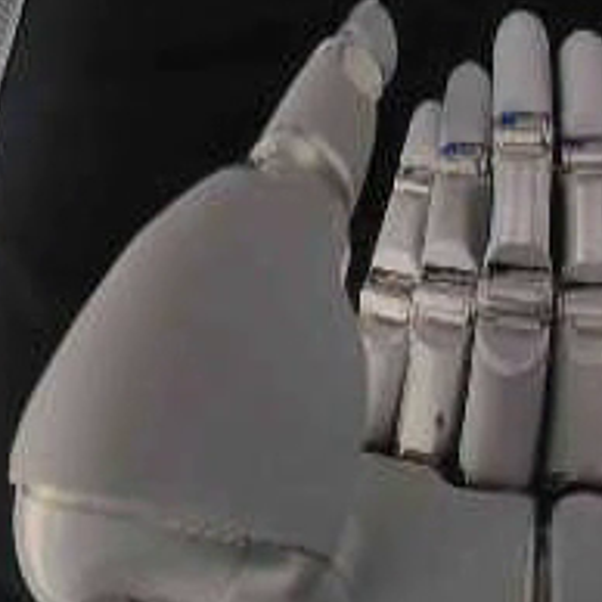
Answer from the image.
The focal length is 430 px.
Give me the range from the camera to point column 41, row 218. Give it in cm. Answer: The camera is 97.0cm from point column 41, row 218.
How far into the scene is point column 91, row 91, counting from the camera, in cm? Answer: Somewhere near 96.4cm.
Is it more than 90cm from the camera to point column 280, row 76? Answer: no
